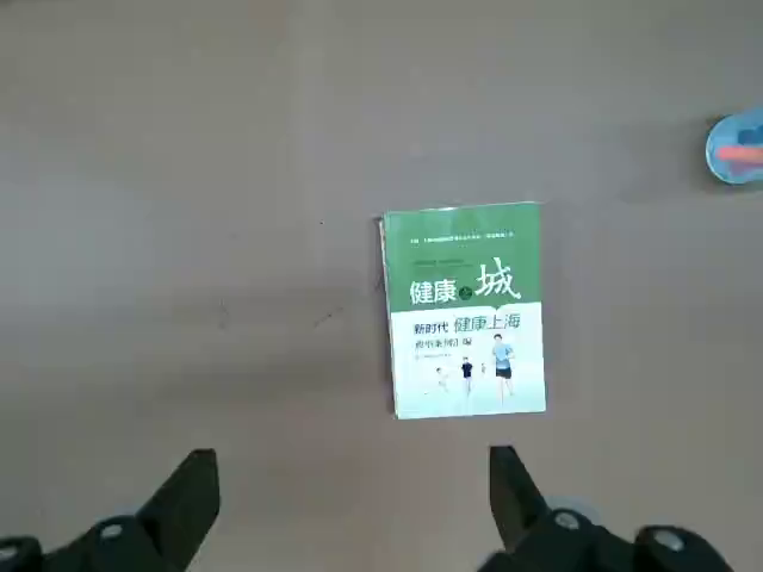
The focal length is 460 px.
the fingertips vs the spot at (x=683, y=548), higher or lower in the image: higher
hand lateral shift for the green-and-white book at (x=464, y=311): 99 mm right
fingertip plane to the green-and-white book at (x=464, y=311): 370 mm
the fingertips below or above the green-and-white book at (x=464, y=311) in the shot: below
